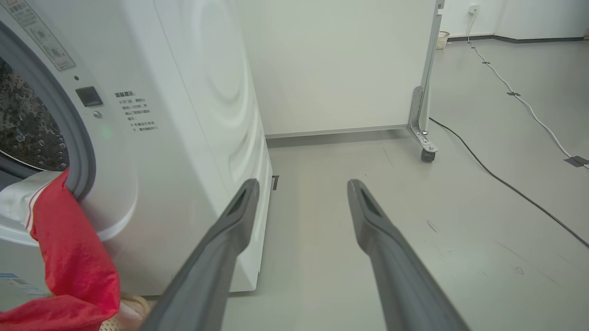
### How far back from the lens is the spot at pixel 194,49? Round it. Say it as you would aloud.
thirty-two centimetres

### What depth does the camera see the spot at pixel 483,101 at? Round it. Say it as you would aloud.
one hundred twenty-three centimetres

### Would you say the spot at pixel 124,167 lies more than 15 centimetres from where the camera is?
yes

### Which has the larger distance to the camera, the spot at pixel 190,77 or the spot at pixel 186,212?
the spot at pixel 186,212

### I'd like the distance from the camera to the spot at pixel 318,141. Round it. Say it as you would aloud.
one hundred eleven centimetres

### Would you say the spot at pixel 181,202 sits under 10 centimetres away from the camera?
no

